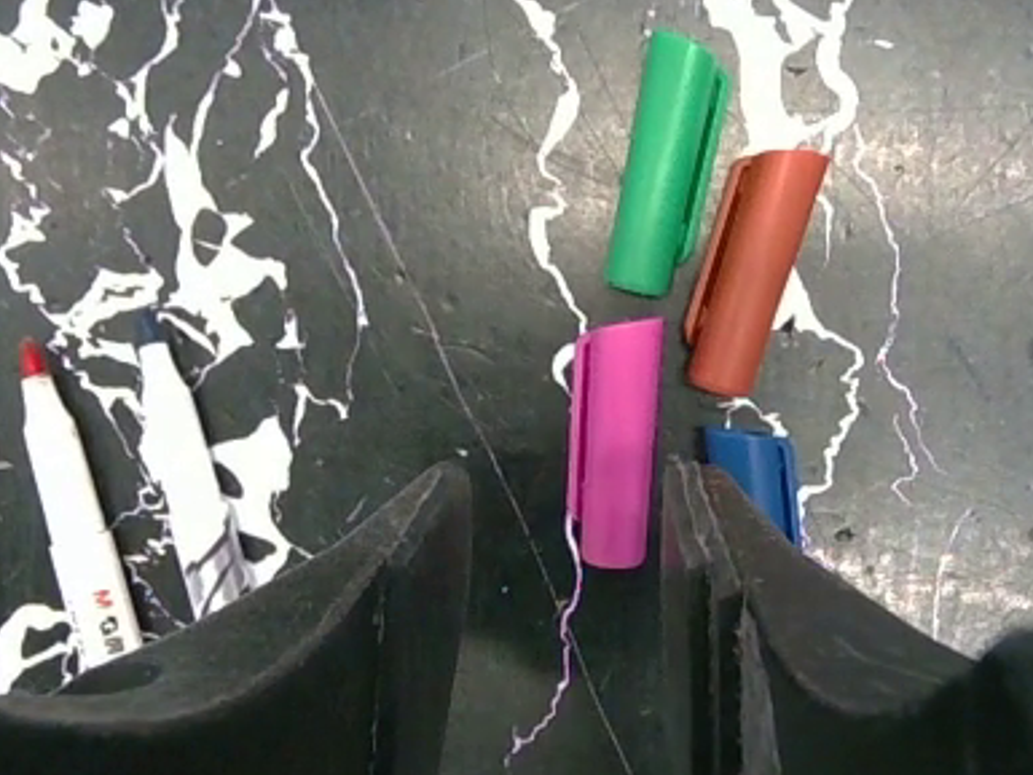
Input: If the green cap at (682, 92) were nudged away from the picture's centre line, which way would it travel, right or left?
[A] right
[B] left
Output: [A] right
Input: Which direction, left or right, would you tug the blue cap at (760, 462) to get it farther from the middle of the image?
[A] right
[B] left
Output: [A] right
